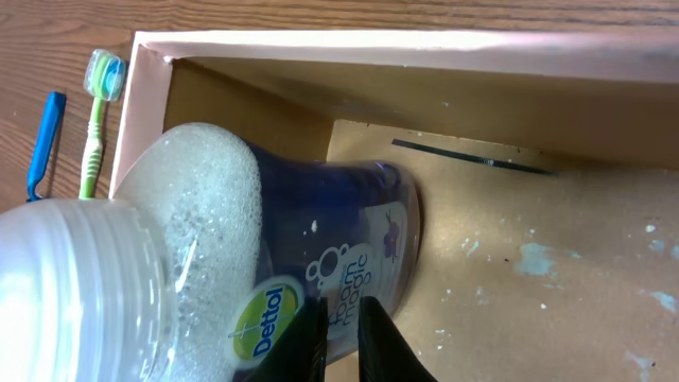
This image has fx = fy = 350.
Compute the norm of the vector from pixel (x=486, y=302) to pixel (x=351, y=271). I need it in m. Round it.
0.06 m
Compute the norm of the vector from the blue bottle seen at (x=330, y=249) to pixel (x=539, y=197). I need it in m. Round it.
0.09 m
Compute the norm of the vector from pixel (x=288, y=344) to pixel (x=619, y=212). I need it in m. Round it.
0.12 m
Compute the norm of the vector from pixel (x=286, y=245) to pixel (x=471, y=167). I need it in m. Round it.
0.09 m
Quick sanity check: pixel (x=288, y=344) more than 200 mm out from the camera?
No
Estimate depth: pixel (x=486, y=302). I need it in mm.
139 mm
